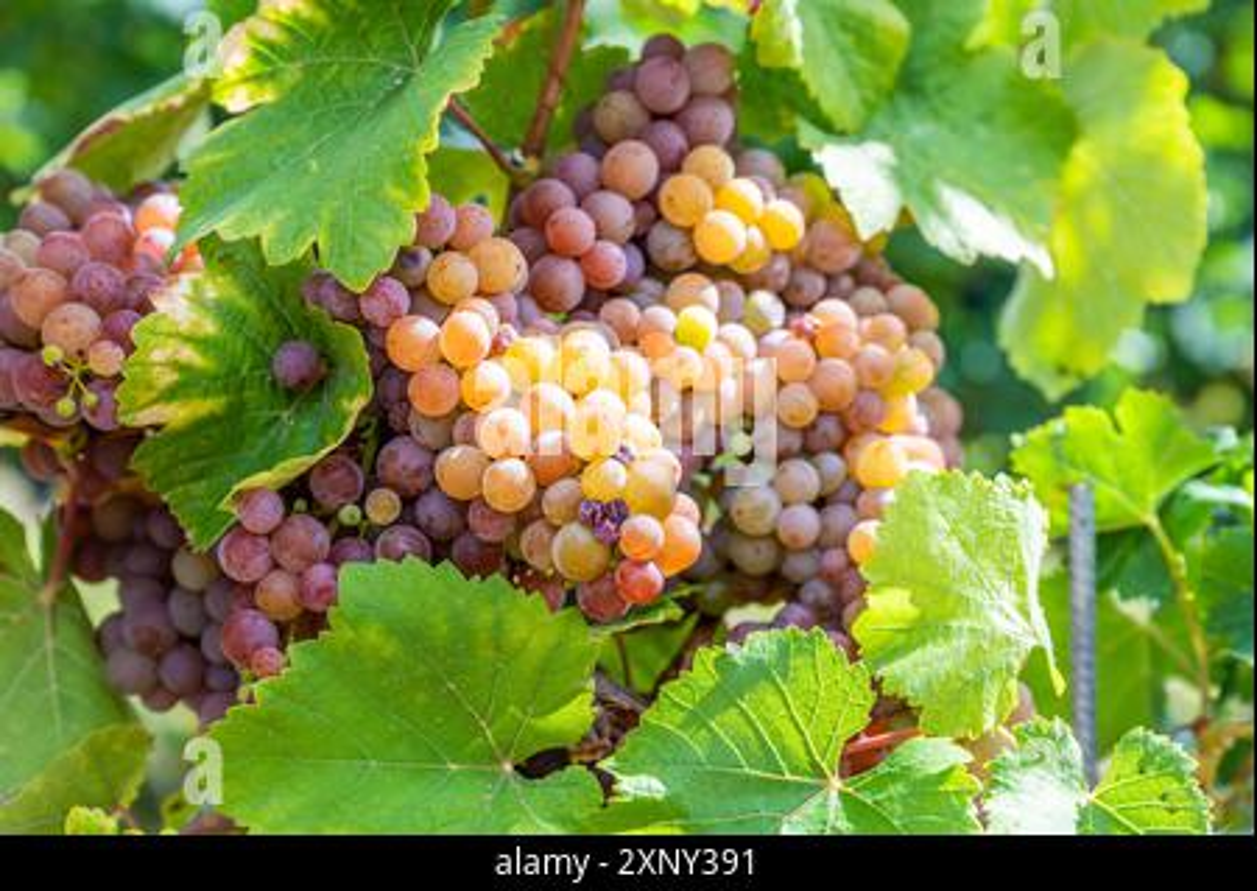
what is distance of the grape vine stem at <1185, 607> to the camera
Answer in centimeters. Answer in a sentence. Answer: The photo places the grape vine stem at <1185, 607> at a depth of 105.3 cm.
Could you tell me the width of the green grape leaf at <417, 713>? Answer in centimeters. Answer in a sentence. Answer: Width-wise, the green grape leaf at <417, 713> comes in at 10.8 cm.
